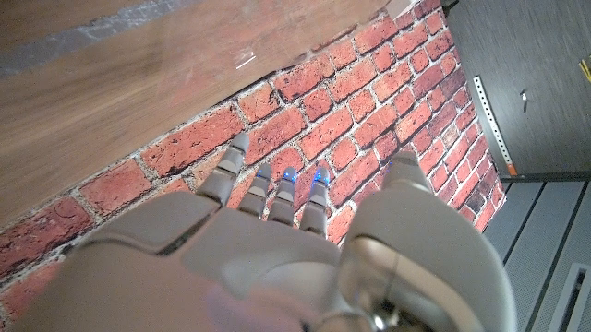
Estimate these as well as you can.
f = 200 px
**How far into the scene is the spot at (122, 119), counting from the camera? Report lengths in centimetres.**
25.5 cm

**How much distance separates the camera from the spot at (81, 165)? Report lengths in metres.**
0.288 m

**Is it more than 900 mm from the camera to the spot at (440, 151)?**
No

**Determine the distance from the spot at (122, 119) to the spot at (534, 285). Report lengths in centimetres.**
193.0 cm

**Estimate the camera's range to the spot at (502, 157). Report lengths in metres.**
1.753 m

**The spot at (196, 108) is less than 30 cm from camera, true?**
No

